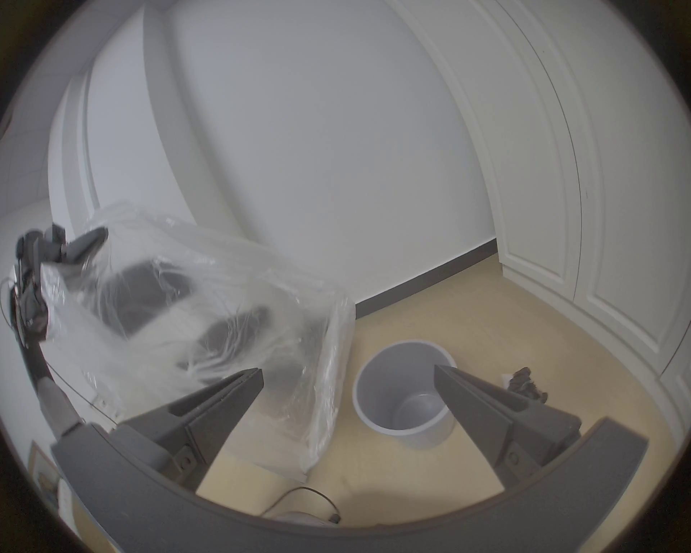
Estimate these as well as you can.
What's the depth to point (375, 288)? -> 97.3 cm.
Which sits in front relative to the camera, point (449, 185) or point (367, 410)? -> Point (367, 410).
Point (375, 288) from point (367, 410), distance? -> 67.0 cm.
